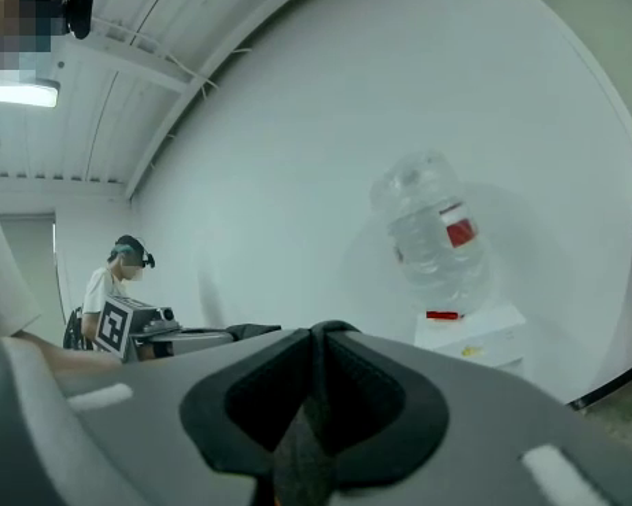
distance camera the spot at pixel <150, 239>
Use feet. 6.8 ft
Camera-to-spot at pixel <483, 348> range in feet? 1.3 ft
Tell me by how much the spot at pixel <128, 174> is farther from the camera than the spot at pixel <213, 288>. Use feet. 1.7 ft
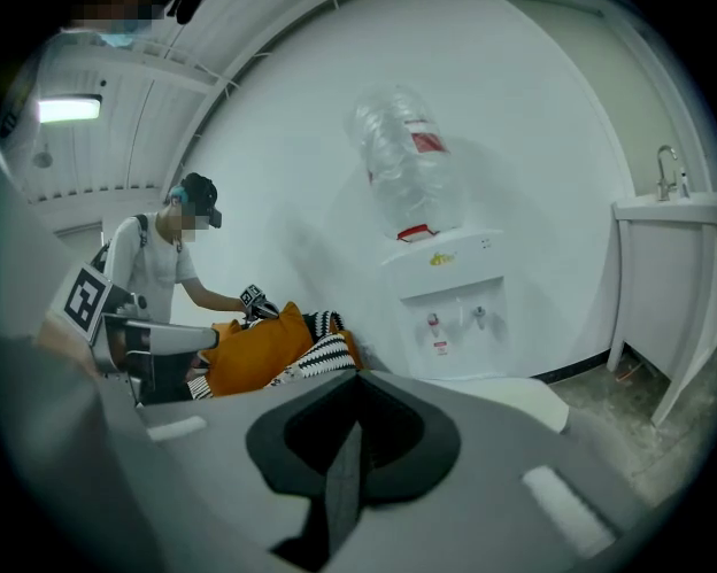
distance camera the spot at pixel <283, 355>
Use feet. 2.1 ft
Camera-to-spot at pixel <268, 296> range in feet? 3.6 ft
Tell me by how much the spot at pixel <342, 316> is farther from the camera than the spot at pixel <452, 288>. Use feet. 1.7 ft
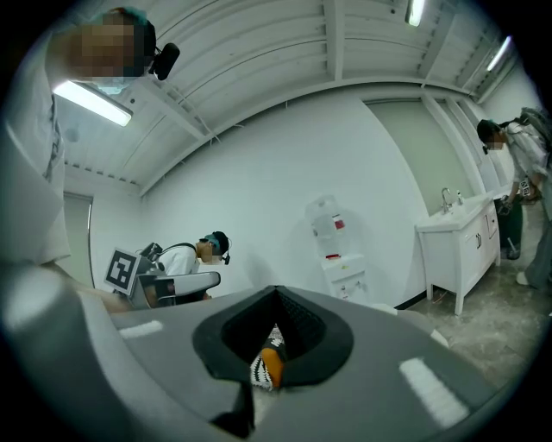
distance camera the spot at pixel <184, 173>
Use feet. 5.7 ft
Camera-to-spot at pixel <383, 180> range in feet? 3.4 ft
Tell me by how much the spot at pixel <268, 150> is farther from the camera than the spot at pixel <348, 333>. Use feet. 4.3 ft
